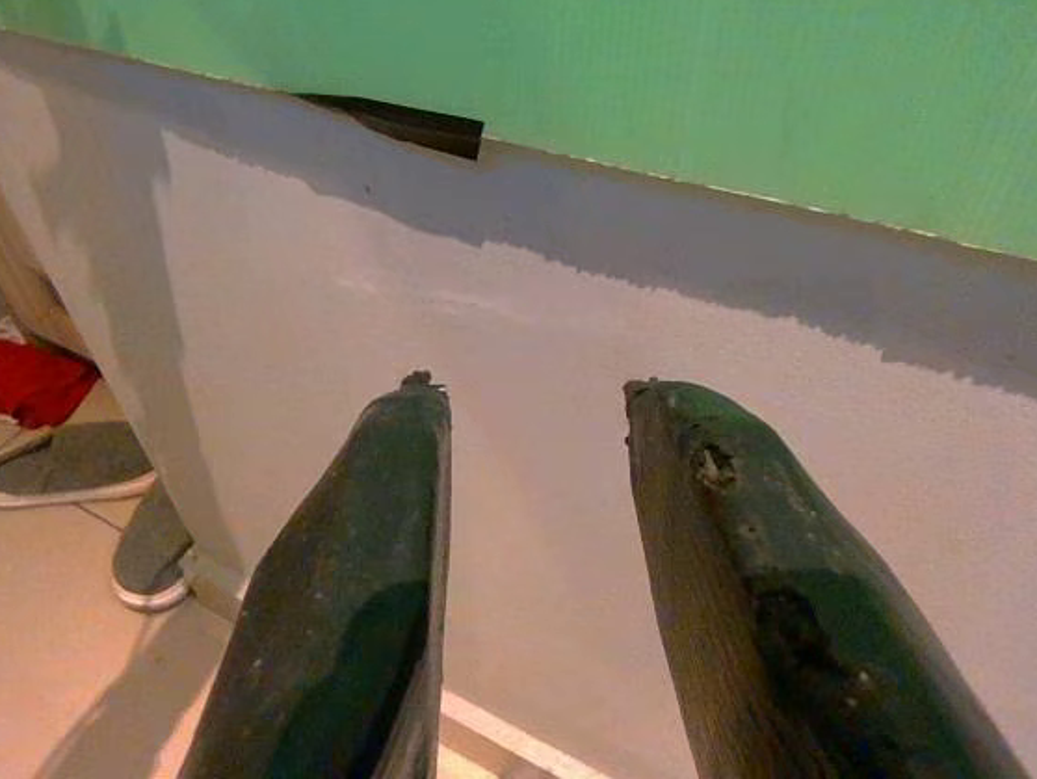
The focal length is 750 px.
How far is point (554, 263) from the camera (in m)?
0.280
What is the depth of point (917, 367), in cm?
23.1
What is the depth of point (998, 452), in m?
0.235
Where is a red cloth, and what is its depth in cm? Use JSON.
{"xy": [28, 383], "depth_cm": 97.7}
